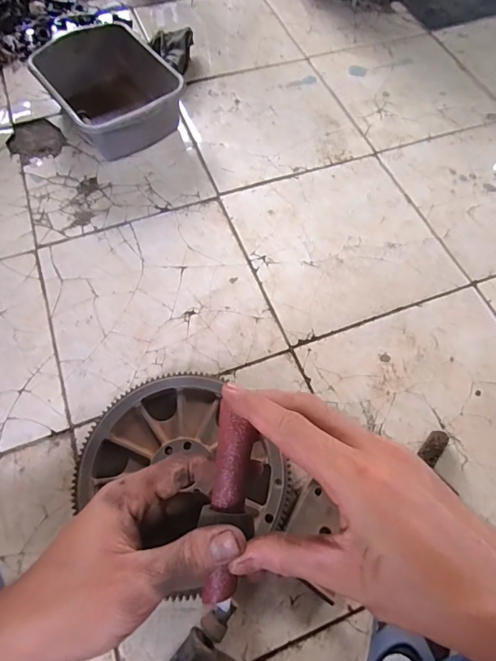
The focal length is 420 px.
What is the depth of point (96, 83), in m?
0.96
